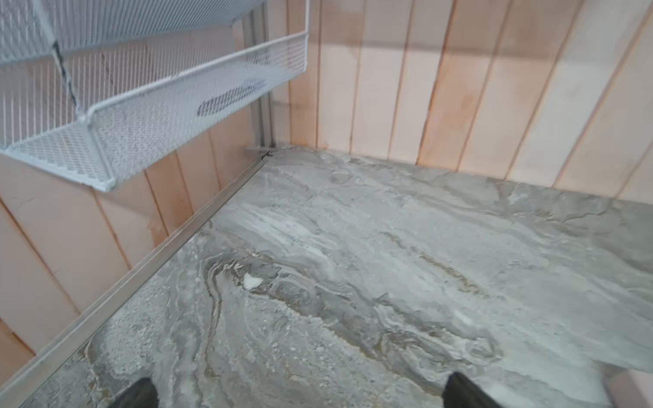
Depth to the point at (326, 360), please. 9.0 in.
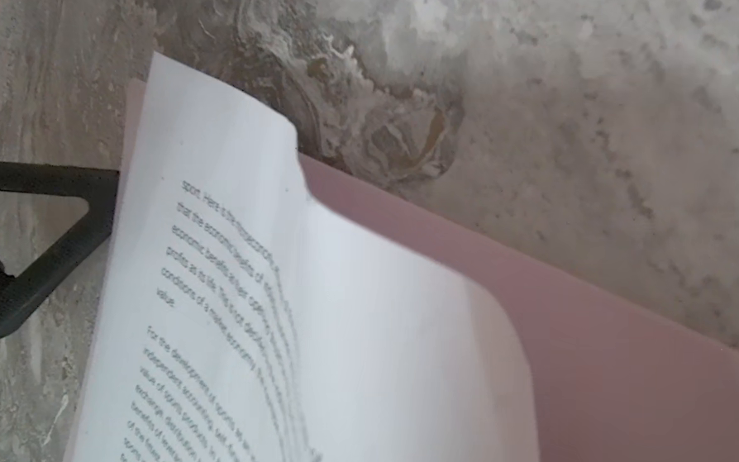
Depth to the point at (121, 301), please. 7.3 in.
